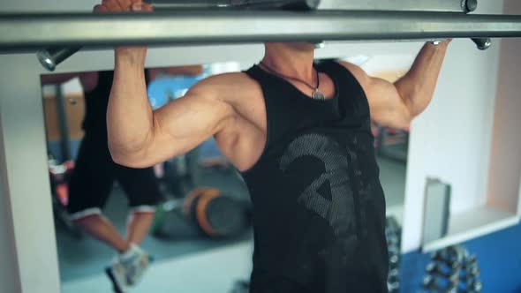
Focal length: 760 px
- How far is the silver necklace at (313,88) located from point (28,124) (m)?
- 0.665 m
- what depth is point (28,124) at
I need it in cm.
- 174.1 cm
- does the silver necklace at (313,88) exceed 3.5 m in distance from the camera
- no
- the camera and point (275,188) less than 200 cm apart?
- yes
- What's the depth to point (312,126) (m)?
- 1.545 m
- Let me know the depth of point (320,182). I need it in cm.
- 155.4 cm
